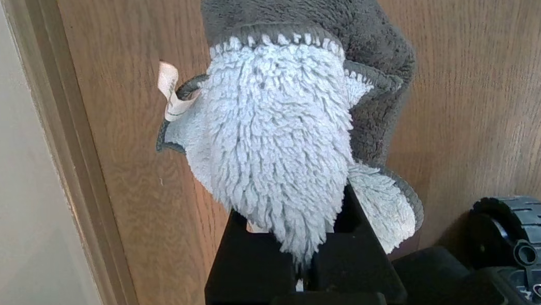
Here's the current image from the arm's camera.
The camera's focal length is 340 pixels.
Query: need distance the point at x=173, y=185 to the point at x=538, y=207
(in cm) Round it. Use a full sentence.
Result: The 3D distance between the point at x=173, y=185 and the point at x=538, y=207 comes to 50 cm.
Query: Which is the far one, the point at x=173, y=185 or the point at x=153, y=2? Use a full sentence.
Result: Of the pair the point at x=173, y=185 and the point at x=153, y=2, the one farther out is the point at x=173, y=185.
Query: Estimate depth: the point at x=89, y=205. (in cm) Round it. Use a full sentence.
Result: Judging by eye, the point at x=89, y=205 is 47 cm from the camera.
Query: Which one is closer up, the point at x=538, y=207 or the point at x=518, y=179? Use a full sentence.
Result: Measured from the camera, the closer of the point at x=538, y=207 and the point at x=518, y=179 is the point at x=538, y=207.
Query: Need depth of the point at x=128, y=290 from the camera. (in cm) Round it. Use a full sentence.
Result: The point at x=128, y=290 appears at a camera distance of 58 cm.
Query: How far is the point at x=141, y=18 from me, looking through this camera (cm)? Round it. Use a full sentence.
Result: The range from the camera to the point at x=141, y=18 is 41 cm.
Query: Next, the distance between the point at x=153, y=2 and the point at x=518, y=179. (in cm) Round it. Use a full sentence.
Result: The estimated distance from the point at x=518, y=179 to the point at x=153, y=2 is 58 cm.
